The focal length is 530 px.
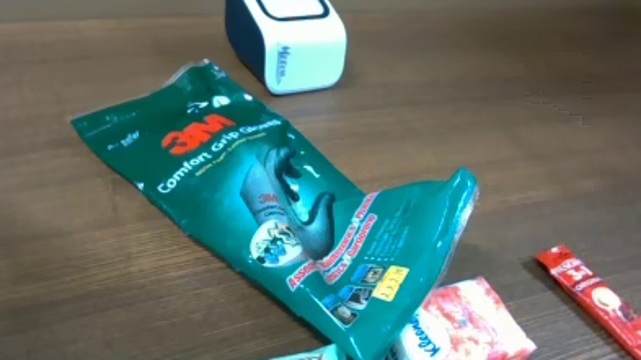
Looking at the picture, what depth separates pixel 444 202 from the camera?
313 mm

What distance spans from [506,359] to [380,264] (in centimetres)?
8.3

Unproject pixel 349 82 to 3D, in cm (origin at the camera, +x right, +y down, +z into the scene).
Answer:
(2.9, -10.0, 55.8)

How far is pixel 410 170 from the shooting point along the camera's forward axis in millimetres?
449

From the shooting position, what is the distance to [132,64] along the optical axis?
0.51 metres

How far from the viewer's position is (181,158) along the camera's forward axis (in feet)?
1.22

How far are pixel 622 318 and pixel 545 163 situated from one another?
188 mm

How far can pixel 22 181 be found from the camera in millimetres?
353

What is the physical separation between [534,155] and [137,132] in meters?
0.35

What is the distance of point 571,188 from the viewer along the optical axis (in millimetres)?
473

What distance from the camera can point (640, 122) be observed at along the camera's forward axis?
1.978 feet

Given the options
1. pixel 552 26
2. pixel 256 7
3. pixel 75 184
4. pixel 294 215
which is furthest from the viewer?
pixel 552 26

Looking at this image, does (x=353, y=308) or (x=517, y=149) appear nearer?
(x=353, y=308)

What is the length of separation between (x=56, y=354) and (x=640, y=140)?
57.1cm

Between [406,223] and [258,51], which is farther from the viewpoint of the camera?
[258,51]

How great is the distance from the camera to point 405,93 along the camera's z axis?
560mm

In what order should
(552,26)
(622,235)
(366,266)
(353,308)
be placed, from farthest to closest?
(552,26) → (622,235) → (366,266) → (353,308)

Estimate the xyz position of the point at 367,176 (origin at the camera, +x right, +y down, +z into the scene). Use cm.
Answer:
(3.7, -0.2, 43.2)

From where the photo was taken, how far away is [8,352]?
251 mm

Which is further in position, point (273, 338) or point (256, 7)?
point (256, 7)

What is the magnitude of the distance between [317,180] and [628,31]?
0.70 m

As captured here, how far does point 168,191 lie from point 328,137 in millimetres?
166

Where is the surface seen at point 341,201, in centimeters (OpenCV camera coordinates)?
(1.4, 1.5, 36.6)
